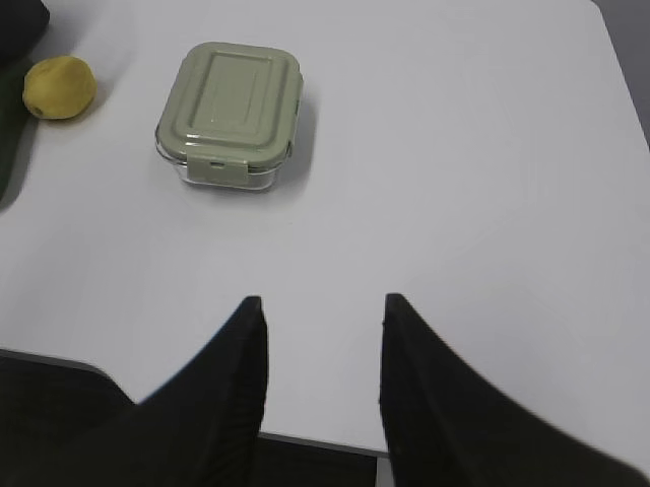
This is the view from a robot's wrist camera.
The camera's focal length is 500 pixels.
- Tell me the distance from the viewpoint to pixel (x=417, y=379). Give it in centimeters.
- approx. 8.3 cm
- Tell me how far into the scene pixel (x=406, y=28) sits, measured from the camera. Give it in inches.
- approx. 22.2 in
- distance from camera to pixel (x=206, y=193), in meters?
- approx. 0.415 m
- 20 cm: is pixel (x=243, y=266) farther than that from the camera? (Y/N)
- Y
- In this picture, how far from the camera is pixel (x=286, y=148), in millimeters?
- approx. 387 mm
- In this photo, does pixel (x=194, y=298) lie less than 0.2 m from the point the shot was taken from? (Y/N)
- N
